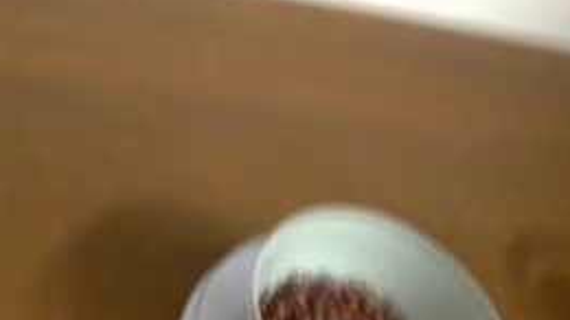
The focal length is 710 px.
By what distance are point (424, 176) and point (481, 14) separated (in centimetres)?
25.5

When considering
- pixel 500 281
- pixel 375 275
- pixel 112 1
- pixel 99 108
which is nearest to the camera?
pixel 375 275

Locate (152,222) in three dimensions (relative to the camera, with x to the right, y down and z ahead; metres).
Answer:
(-0.076, 0.036, 0.400)

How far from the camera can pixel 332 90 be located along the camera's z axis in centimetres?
56.4

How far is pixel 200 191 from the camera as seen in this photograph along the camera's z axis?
1.419 ft

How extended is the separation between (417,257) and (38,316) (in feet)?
0.609

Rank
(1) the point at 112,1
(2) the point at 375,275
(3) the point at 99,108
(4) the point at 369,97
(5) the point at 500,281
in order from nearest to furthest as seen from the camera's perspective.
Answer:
(2) the point at 375,275
(3) the point at 99,108
(5) the point at 500,281
(1) the point at 112,1
(4) the point at 369,97

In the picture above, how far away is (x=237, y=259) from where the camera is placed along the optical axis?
1.174 ft

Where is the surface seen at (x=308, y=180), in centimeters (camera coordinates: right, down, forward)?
(1.4, 1.4, 48.2)

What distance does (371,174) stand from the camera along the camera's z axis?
0.513 meters

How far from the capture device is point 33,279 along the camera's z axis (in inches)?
13.47

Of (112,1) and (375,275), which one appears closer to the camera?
(375,275)

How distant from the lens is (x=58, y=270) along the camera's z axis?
352 millimetres

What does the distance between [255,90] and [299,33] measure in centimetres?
10.0

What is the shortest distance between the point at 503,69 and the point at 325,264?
1.328 feet

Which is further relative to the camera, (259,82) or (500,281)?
(259,82)

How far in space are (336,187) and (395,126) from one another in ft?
0.333

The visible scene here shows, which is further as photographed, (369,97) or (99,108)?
(369,97)

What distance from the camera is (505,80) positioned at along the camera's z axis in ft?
2.259

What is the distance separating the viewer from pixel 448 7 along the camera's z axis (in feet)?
2.328

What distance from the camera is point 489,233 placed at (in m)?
0.522

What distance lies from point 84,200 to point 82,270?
0.157 ft

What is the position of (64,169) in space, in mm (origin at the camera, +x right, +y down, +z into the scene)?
(-127, 5, 399)
